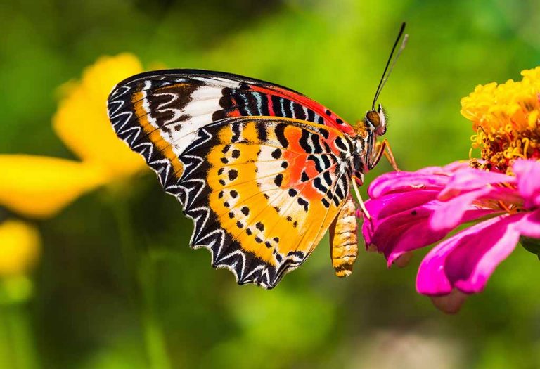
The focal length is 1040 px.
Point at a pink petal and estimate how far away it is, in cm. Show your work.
Location: (408, 230)
Opposite edges: (366, 240), (490, 210)
Size in pixels = sqrt((490 - 366)**2 + (240 - 210)**2) = 128 px
True size ~ 1.8 cm
Distance = focal length * true size / size in pixels = 1040 * 1.8 / 128 = 14.6 cm
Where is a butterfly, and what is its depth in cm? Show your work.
Location: (251, 164)
Opposite edges: (112, 93), (356, 225)
Size in pixels = sqrt((356 - 112)**2 + (225 - 93)**2) = 277 px
True size ~ 4.5 cm
Distance = focal length * true size / size in pixels = 1040 * 4.5 / 277 = 16.9 cm
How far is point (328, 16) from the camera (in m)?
0.245
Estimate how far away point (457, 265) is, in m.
0.129
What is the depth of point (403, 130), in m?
0.227
